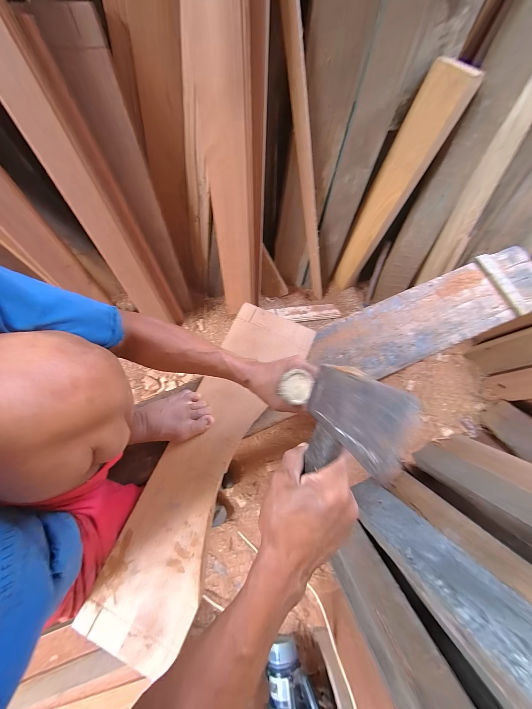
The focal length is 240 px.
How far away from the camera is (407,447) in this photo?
42.82 inches

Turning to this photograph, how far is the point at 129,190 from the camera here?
0.603 meters

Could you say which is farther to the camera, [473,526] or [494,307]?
[473,526]

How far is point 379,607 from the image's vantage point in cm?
72.4

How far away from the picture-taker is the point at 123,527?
1.600 ft

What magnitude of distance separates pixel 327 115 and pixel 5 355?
815mm

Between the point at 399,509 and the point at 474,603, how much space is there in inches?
12.32

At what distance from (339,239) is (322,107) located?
1.217 ft

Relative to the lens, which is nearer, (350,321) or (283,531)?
(283,531)

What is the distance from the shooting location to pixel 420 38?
54.7 cm

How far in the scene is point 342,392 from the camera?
0.239m

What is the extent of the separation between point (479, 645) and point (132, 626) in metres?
0.674

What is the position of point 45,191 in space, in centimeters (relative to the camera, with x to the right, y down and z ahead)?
(-53.7, -39.5, 59.4)

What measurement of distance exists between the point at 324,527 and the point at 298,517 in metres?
0.025

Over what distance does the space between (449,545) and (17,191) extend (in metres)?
1.356

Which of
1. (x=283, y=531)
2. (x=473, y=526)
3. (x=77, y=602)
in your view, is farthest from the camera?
(x=473, y=526)

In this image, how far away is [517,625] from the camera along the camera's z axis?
1.582 ft

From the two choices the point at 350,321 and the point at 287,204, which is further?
the point at 287,204

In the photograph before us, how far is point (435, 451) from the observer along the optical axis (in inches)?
41.59

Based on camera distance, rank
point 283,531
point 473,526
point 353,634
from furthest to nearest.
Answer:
1. point 353,634
2. point 473,526
3. point 283,531

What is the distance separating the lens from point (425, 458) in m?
1.030

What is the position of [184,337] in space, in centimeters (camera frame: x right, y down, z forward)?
(-13.0, -2.7, 38.9)

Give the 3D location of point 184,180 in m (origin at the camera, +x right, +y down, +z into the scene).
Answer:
(-0.230, -0.494, 0.694)
